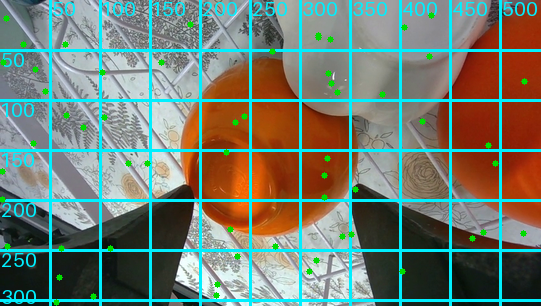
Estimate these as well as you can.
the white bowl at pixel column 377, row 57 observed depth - 11.1cm
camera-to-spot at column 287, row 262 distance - 26.0cm
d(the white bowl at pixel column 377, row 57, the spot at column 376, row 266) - 8.5cm
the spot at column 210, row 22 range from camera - 20.4cm
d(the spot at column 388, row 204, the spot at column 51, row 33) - 34.3cm
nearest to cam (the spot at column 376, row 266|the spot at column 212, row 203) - the spot at column 376, row 266
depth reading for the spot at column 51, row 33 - 27.2cm
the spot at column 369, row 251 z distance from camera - 12.1cm
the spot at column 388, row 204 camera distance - 10.9cm
